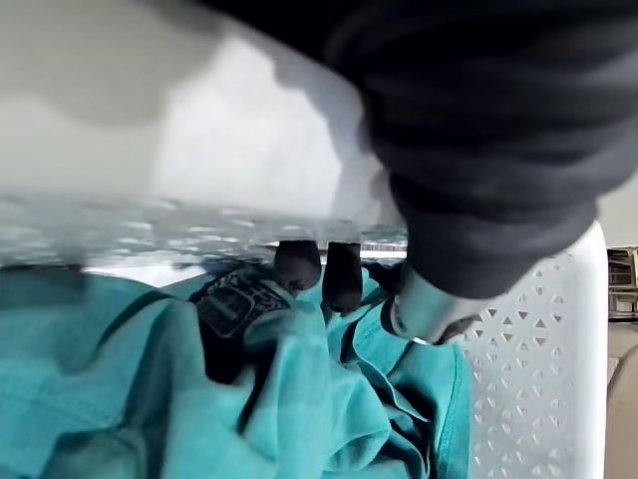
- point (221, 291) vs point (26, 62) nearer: Point (26, 62)
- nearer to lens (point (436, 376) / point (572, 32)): Point (572, 32)
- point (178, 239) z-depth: 93 millimetres
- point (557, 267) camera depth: 165 millimetres
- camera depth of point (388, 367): 195 millimetres
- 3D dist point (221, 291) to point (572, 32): 141 millimetres
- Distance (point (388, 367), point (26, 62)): 203 millimetres
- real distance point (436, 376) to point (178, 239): 170 millimetres
